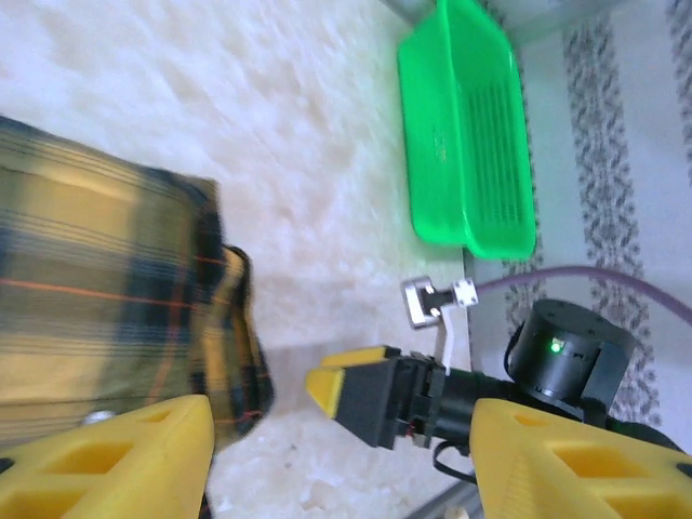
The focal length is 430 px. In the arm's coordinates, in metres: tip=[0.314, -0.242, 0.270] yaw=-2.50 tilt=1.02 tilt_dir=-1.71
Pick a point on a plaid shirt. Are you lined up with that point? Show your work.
Plaid shirt: pixel (97, 292)
Going straight down, the gripper lands at: (59, 373)
Offset right in the image ≈ 0.011 m
Offset up in the image ≈ 0.043 m
Image right, in the arm's axes = (cos(yaw), sin(yaw)) = (cos(-2.50), sin(-2.50)) = (-0.801, -0.598)
Image up, in the arm's axes = (-sin(yaw), cos(yaw)) = (0.598, -0.801)
Move = offset right × image right + offset up × image up = 0.011 × (-0.801, -0.598) + 0.043 × (0.598, -0.801) = (0.017, -0.041) m
Target = tip + move = (0.314, -0.242) + (0.017, -0.041) = (0.331, -0.283) m
Length of the move = √(0.017² + (-0.041)²) = 0.044 m
Lined up (within 0.02 m)? 0.044 ≥ 0.02, so no
